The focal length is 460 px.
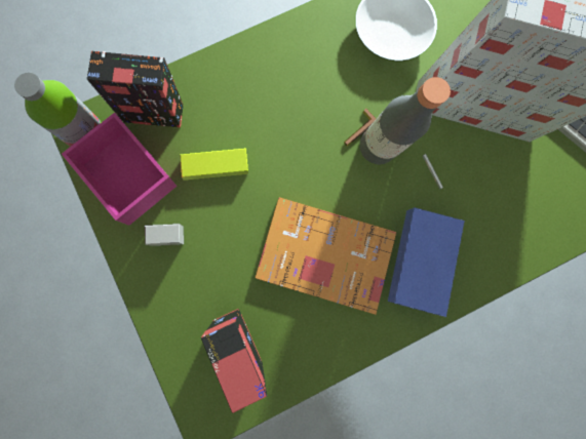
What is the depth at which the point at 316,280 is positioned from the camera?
69.4 cm

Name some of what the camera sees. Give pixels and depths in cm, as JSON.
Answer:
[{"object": "box", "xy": [137, 87], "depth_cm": 55.8}, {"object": "hex key", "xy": [361, 128], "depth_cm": 73.4}, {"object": "bottle", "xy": [402, 122], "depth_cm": 57.8}, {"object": "block", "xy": [163, 235], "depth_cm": 65.5}]

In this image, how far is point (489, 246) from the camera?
740 millimetres

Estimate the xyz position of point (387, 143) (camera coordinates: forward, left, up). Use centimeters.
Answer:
(63.4, -12.7, 10.4)

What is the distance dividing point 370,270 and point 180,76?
1.394 feet

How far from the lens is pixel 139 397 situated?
140.2cm

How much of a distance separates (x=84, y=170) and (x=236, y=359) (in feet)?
1.201

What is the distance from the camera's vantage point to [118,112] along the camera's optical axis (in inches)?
25.93

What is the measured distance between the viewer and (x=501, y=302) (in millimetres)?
1538

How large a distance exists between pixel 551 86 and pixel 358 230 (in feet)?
1.007

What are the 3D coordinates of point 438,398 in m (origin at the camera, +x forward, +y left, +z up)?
(1.487, -0.438, -0.540)

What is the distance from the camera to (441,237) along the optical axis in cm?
69.9

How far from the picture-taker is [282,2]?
5.192 feet

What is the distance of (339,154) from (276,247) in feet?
0.586

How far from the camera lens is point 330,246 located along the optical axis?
0.701 meters
